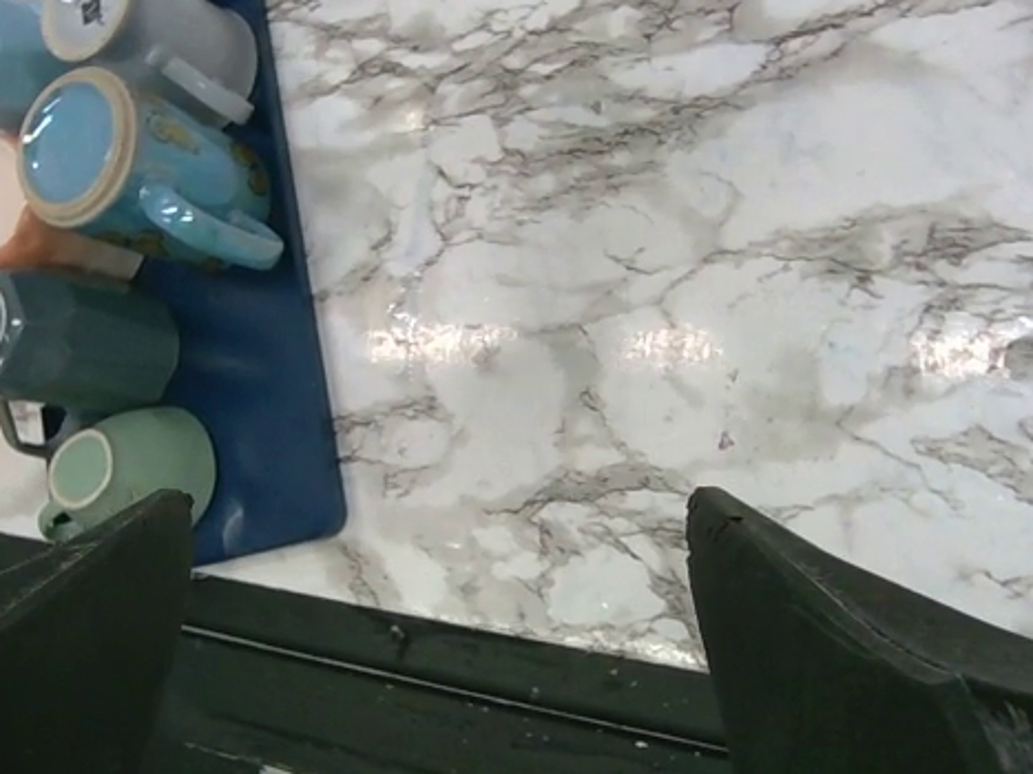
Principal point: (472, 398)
Operator: quick one: x, y, z of the blue mug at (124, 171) from the camera in cm? axes x right, y down, z forward.
Robot: (-17.1, -11.2, 42.5)
Operator: What is the position of the handle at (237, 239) in cm, measured from the camera along the axes x right, y down, z forward?
Robot: (-12.3, -8.3, 45.6)
